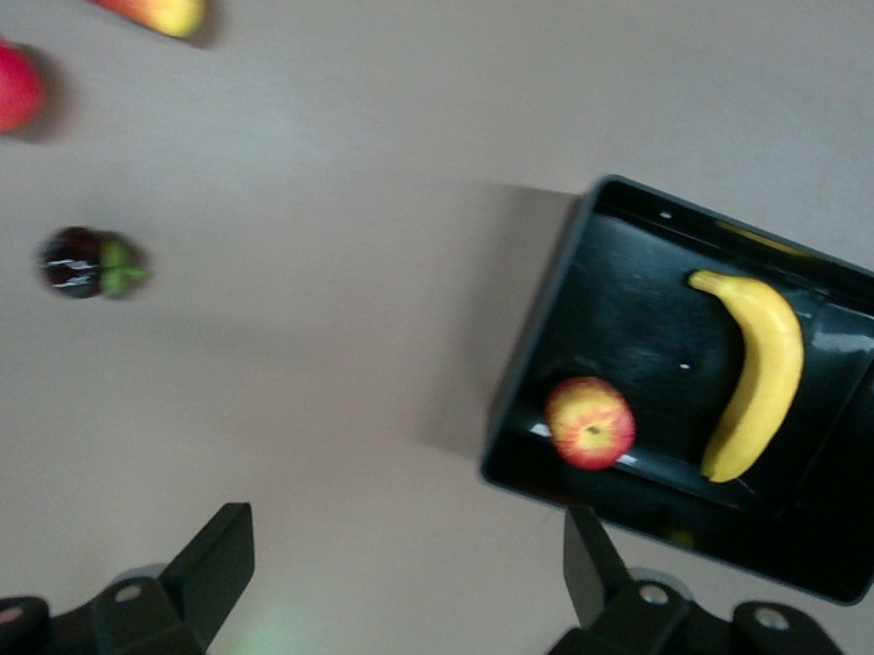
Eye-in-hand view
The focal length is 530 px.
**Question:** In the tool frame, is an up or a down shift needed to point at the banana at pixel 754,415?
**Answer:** down

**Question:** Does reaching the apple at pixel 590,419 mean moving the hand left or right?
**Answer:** right

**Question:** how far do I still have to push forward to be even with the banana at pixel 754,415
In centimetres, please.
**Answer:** 27.6

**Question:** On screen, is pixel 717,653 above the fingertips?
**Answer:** no

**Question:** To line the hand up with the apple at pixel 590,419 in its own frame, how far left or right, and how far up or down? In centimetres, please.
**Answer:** 12.9 to the right, 3.0 down

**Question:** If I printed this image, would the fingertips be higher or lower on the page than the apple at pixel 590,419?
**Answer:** lower

